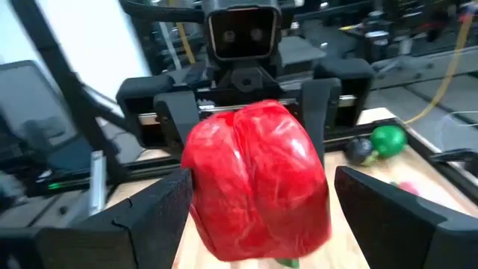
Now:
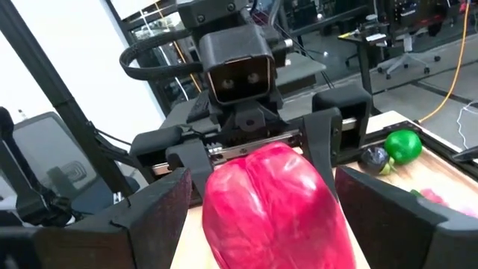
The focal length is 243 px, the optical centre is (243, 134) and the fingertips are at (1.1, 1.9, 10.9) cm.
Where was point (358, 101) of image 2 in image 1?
[361, 76]
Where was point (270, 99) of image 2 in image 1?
[271, 61]
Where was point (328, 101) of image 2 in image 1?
[331, 71]
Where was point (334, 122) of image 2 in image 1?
[333, 93]
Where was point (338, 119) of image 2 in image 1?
[337, 92]
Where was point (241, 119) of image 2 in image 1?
[238, 76]
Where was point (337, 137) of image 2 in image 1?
[333, 112]
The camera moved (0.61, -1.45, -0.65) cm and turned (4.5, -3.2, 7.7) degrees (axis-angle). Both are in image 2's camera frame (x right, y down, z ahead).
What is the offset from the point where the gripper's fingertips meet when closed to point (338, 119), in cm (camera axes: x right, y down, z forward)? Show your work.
Match in image 1: (337, 92)
Lens distortion: small
With the camera's turn undone = (337, 92) rotated by (-4.5, 3.2, -7.7) degrees = (346, 97)
Shift in y = 97 - 119 = -22 px
Pixels from centre = 97 - 134 = -37 px
Depth = (focal length * move down - pixels from centre * move ahead) / shift = (243 * (-1.45) - (-37) * (-0.65)) / (-22) = (-352.35 - 24.05) / (-22) = -376.4 / (-22) = 17.1 cm
Right of the camera = (x - centre x) * depth / focal length = (338 - 243) * 17.1 / 243 = 6.7 cm
Down from the camera = (y - centre y) * depth / focal length = (119 - 134) * 17.1 / 243 = -1.1 cm
From the fingertips = (right, down, depth) - fingertips = (6.7, -1.1, 17.1) - (1.1, 1.9, 10.9) = (5.6, -3.0, 6.2) cm
Between the fingers? no
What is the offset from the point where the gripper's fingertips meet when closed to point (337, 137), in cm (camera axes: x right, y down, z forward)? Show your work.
Match in image 1: (333, 112)
Lens distortion: small
With the camera's turn undone = (333, 112) rotated by (-4.5, 3.2, -7.7) degrees = (346, 118)
Shift in y = 118 - 137 = -19 px
Pixels from centre = 118 - 134 = -16 px
Depth = (focal length * move down - pixels from centre * move ahead) / shift = (243 * (-1.45) - (-16) * (-0.65)) / (-19) = (-352.35 - 10.4) / (-19) = -362.75 / (-19) = 19.1 cm
Right of the camera = (x - centre x) * depth / focal length = (337 - 243) * 19.1 / 243 = 7.4 cm
Down from the camera = (y - centre y) * depth / focal length = (137 - 134) * 19.1 / 243 = 0.2 cm
From the fingertips = (right, down, depth) - fingertips = (7.4, 0.2, 19.1) - (1.1, 1.9, 10.9) = (6.3, -1.7, 8.2) cm
Between the fingers? no
